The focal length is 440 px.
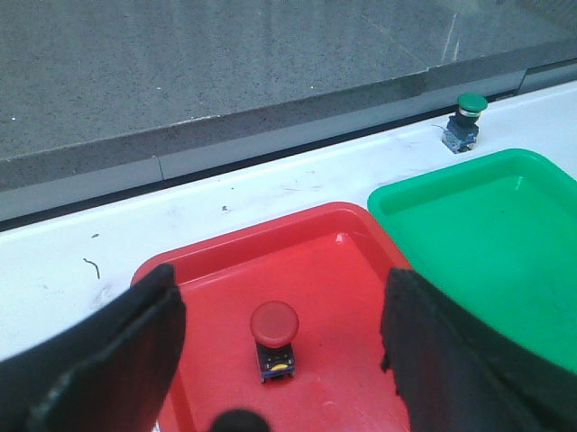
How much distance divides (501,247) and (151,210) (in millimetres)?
408

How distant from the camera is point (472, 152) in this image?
2.065 ft

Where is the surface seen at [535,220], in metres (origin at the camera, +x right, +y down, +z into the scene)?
(0.294, 0.030, 0.532)

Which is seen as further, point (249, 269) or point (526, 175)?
point (526, 175)

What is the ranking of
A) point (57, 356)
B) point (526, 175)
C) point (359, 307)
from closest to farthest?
1. point (57, 356)
2. point (359, 307)
3. point (526, 175)

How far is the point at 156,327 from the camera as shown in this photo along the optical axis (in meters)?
0.091

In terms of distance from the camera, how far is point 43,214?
522mm

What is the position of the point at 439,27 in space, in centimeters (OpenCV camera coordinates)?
(23.5, -26.4, 69.5)

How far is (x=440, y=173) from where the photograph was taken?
0.549 meters

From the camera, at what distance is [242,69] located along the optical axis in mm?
587

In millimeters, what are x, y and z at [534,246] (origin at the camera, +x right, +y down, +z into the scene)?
(277, 57, 504)

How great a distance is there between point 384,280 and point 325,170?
19.1 cm

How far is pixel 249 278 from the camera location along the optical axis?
463 mm

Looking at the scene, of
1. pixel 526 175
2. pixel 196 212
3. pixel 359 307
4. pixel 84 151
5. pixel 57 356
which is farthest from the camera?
pixel 526 175

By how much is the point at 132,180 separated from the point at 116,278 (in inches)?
5.19

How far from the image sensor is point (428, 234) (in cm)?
51.3

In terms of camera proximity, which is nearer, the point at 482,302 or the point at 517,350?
the point at 517,350

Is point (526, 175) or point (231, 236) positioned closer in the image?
point (231, 236)

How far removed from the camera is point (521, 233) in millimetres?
517

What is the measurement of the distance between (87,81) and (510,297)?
21.46 inches

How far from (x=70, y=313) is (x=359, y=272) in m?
0.291

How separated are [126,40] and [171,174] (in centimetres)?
22.1

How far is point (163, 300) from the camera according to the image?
9.5 centimetres
